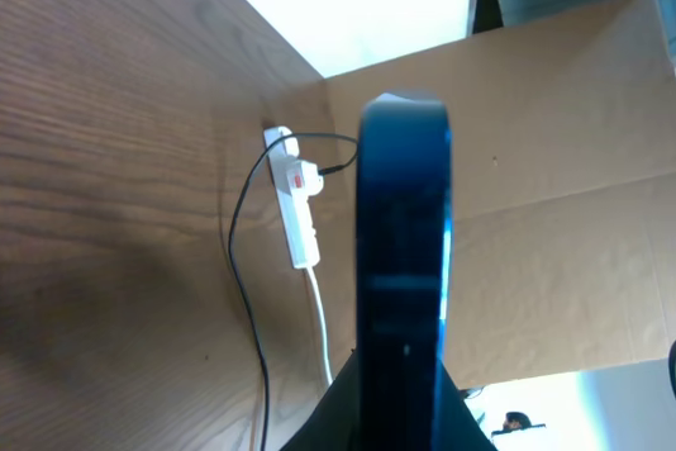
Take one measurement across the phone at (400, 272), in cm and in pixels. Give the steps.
True size ≈ 1.2 cm
Edge pixels: (356, 272), (447, 272)
Size in pixels = 447 − 356 = 91 px
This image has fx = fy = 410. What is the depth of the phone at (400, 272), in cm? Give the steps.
Depth = focal length × true size / size in pixels = 410 × 1.2 / 91 = 5.4 cm
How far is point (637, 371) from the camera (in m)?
3.004
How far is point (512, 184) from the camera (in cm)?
95.8
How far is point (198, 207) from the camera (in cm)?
39.8
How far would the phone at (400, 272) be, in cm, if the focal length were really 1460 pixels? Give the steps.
Depth = focal length × true size / size in pixels = 1460 × 1.2 / 91 = 19.3 cm
